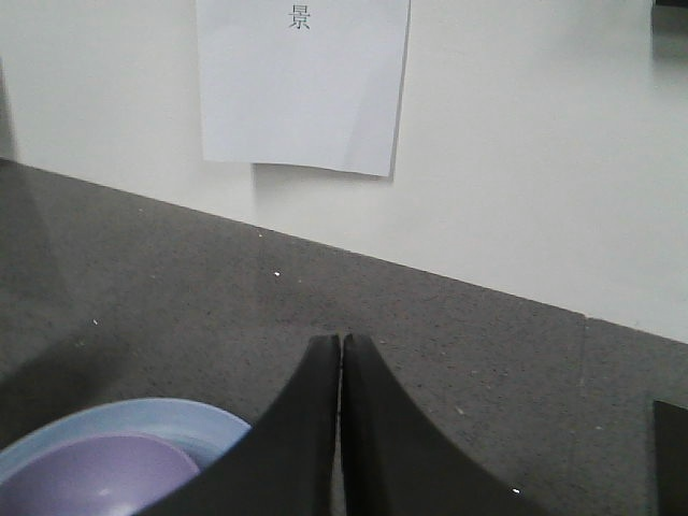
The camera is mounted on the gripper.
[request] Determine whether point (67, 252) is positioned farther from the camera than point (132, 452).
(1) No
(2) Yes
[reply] 2
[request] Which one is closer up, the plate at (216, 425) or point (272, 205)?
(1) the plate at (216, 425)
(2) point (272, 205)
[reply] 1
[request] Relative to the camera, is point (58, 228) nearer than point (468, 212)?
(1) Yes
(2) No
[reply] 2
